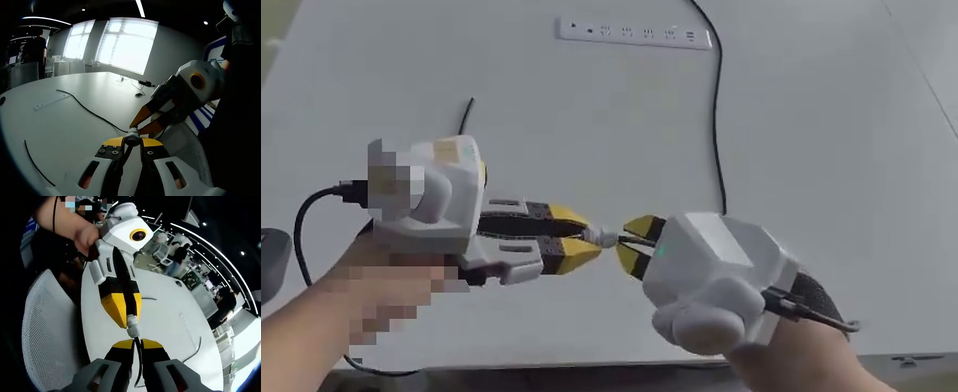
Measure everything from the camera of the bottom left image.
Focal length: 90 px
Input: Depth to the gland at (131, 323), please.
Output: 11.3 cm
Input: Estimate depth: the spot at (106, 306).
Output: 10.6 cm
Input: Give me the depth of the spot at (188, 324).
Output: 52.2 cm
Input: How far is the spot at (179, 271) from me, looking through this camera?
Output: 327.8 cm
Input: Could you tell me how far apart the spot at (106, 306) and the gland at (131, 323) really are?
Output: 4.1 cm
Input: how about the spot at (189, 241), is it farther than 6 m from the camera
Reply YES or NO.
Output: NO
